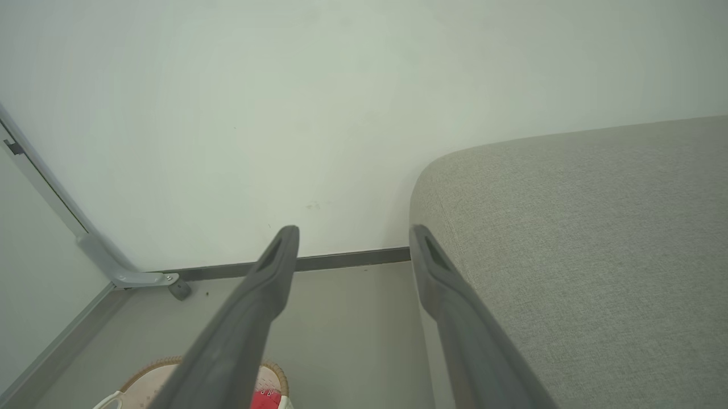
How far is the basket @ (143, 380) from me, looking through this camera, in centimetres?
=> 45.5
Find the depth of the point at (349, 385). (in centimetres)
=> 53.6
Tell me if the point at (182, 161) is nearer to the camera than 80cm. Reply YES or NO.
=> YES
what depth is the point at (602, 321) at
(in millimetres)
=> 204
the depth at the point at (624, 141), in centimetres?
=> 38.5
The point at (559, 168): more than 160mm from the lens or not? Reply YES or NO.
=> YES
